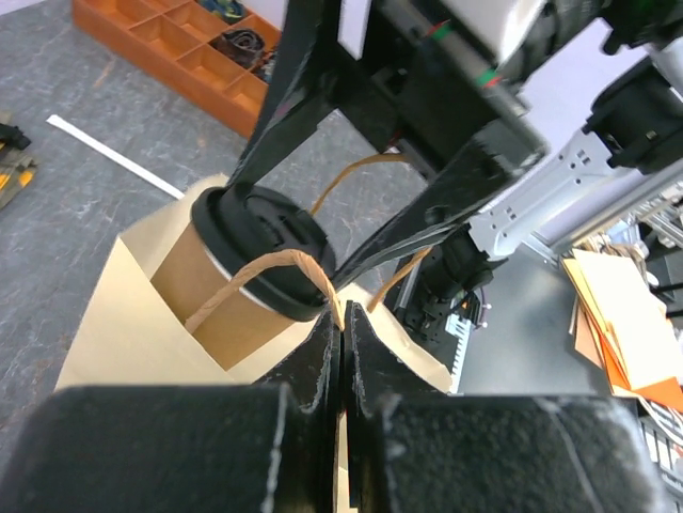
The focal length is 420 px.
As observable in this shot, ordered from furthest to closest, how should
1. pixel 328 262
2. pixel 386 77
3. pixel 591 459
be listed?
pixel 328 262 > pixel 386 77 > pixel 591 459

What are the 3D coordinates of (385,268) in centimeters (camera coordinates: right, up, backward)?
(6.2, -1.8, -68.1)

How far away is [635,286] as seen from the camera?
2.989ft

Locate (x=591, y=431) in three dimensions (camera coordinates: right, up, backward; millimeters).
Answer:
(19, -13, -32)

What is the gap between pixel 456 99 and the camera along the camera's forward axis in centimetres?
15.7

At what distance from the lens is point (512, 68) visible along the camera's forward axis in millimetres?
186

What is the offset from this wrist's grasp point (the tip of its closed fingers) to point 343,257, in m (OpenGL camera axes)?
(-0.006, 0.020, -0.505)

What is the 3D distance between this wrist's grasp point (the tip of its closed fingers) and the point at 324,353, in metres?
0.05

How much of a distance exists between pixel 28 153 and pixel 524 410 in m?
0.65

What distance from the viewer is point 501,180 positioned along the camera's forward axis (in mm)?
147

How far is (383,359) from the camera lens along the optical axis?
0.09 meters

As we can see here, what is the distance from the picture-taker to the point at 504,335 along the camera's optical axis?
2.360ft

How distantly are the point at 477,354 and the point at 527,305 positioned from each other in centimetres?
18.9

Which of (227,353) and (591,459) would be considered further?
(227,353)

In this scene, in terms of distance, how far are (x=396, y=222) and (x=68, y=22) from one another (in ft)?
2.46

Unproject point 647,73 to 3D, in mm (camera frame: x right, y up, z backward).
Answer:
(294, 181, -405)

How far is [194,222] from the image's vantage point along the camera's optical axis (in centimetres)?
18.8

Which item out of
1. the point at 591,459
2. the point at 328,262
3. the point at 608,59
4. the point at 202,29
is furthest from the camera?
the point at 202,29

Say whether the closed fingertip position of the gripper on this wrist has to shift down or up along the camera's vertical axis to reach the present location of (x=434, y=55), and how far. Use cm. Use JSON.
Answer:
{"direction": "up", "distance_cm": 9.2}

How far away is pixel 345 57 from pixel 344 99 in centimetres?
2.8

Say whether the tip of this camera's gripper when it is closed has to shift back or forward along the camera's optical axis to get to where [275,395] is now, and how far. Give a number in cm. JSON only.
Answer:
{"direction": "back", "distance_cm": 11.3}

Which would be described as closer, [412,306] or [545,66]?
[412,306]

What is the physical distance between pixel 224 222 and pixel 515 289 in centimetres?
71.7

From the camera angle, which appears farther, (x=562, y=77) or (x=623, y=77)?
(x=562, y=77)

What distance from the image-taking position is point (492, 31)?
5.54 inches

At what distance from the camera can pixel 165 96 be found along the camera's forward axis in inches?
26.18

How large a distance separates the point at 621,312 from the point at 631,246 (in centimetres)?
29.2
